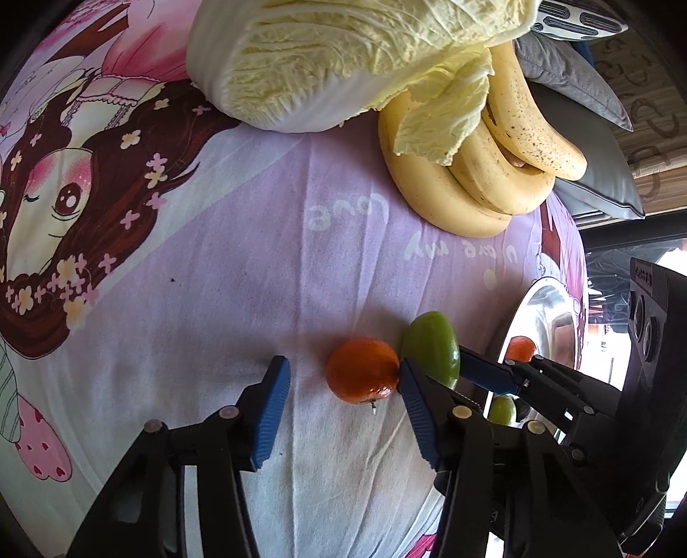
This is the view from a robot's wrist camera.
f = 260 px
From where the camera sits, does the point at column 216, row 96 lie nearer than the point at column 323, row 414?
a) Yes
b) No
a) Yes
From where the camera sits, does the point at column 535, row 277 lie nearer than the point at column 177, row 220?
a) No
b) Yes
a) No
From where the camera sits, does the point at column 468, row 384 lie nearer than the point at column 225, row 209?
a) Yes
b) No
b) No
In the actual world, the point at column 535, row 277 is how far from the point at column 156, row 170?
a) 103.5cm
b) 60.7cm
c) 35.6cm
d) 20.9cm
c) 35.6cm
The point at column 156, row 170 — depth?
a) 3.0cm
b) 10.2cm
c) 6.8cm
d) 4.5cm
b) 10.2cm
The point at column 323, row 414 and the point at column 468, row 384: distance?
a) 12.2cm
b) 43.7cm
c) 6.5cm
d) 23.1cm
a) 12.2cm
